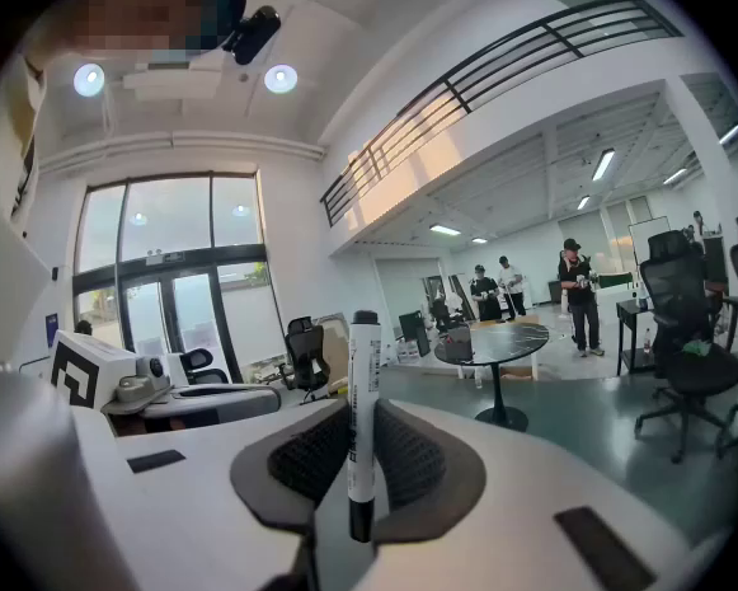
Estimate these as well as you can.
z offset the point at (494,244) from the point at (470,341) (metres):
5.1
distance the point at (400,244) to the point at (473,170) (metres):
3.4
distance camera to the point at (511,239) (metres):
5.7
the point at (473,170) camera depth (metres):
2.5
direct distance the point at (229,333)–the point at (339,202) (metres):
3.4
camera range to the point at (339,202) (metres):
3.8
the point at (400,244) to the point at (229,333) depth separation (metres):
2.9
